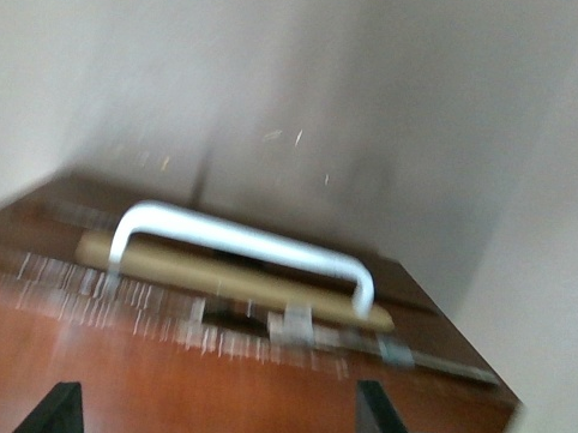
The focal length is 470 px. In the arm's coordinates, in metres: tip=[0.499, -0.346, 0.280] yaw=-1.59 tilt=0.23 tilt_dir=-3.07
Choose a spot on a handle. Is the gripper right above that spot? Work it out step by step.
Handle: at (161, 218)
Spot straight below the gripper: (229, 188)
Offset right in the picture ≈ -0.037 m
Offset up in the picture ≈ 0.024 m (as if seen from straight overhead; perspective puts the point's pixel below the landing spot)
Picture right, in the arm's axes = (cos(yaw), sin(yaw)) = (cos(-1.59), sin(-1.59)) = (-0.019, -1.000)
Picture up, in the arm's axes = (-sin(yaw), cos(yaw)) = (1.000, -0.019)
Move = offset right * picture right + offset up * picture up = -0.037 * (-0.019, -1.000) + 0.024 * (1.000, -0.019) = (0.025, 0.037) m
New position = tip + move = (0.499, -0.346) + (0.025, 0.037) = (0.524, -0.309) m
Length of the move = sqrt(0.025^2 + 0.037^2) = 0.045 m
Lined up (within 0.02 m)? 0.045 >= 0.02, so no
